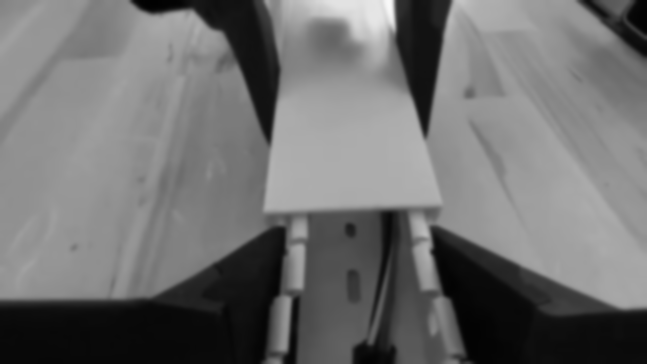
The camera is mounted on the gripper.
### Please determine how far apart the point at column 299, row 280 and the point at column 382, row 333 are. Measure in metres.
0.051

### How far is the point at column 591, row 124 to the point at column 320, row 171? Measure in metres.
0.175

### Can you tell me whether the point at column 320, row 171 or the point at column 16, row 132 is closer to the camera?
point at column 320, row 171

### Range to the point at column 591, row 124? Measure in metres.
0.183

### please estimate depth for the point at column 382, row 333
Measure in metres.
0.117

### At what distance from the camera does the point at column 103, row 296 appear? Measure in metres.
0.129

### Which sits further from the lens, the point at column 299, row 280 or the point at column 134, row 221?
point at column 134, row 221

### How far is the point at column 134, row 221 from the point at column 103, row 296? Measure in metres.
0.035

